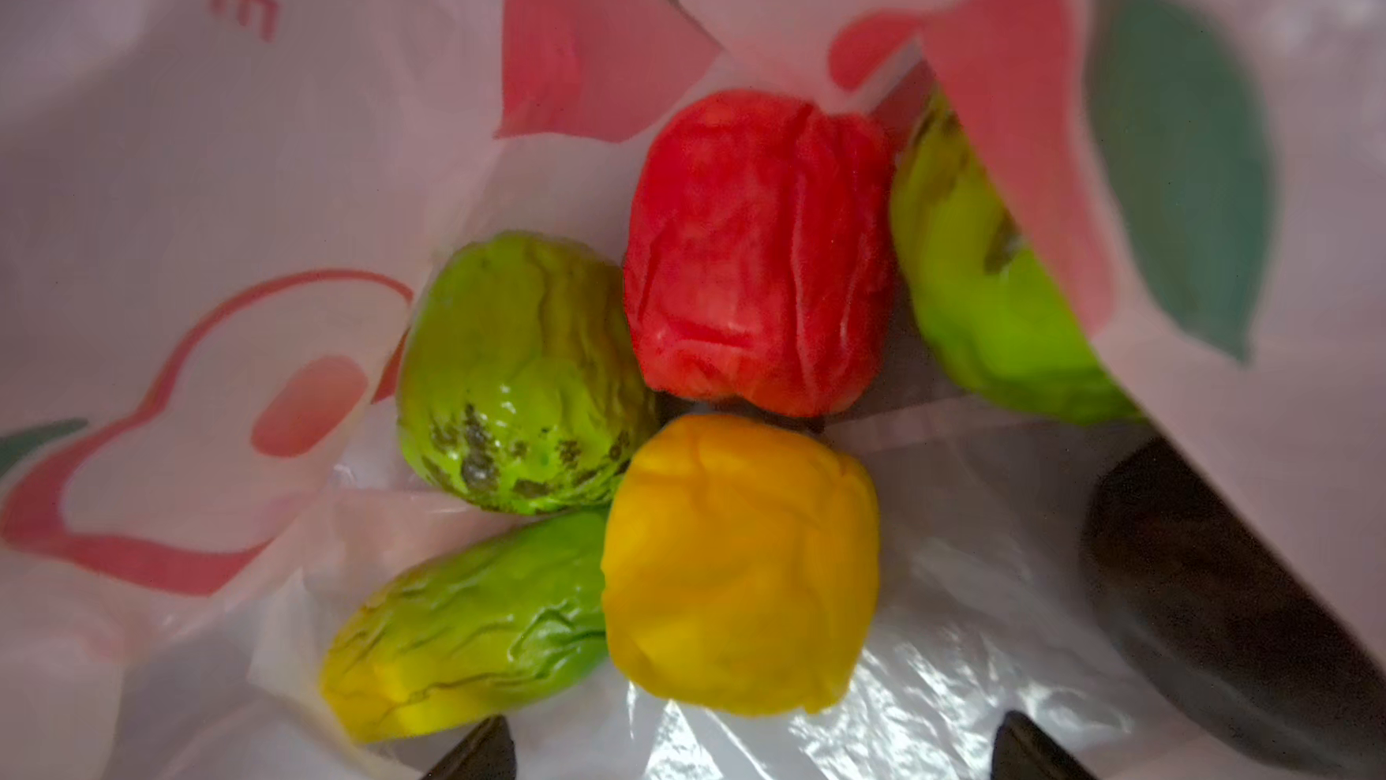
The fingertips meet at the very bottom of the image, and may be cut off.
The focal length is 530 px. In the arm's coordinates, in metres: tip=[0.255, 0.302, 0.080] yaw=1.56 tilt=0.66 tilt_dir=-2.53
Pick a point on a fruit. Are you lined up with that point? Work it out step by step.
Fruit: at (757, 252)
Spot straight below the gripper: (776, 706)
Gap right in the image ≈ 0.000 m
Gap up in the image ≈ 0.086 m
Image right, in the arm's axes = (cos(yaw), sin(yaw)) = (cos(1.56), sin(1.56)) = (0.011, 1.000)
Image up, in the arm's axes = (-sin(yaw), cos(yaw)) = (-1.000, 0.011)
Move = gap right × image right + gap up × image up = 0.000 × (0.011, 1.000) + 0.086 × (-1.000, 0.011) = (-0.086, 0.001) m
Goal = tip + move = (0.255, 0.302) + (-0.086, 0.001) = (0.169, 0.303) m
Distance to move = √((-0.086)² + 0.001²) = 0.086 m
Lined up (within 0.02 m)? 0.086 ≥ 0.02, so no
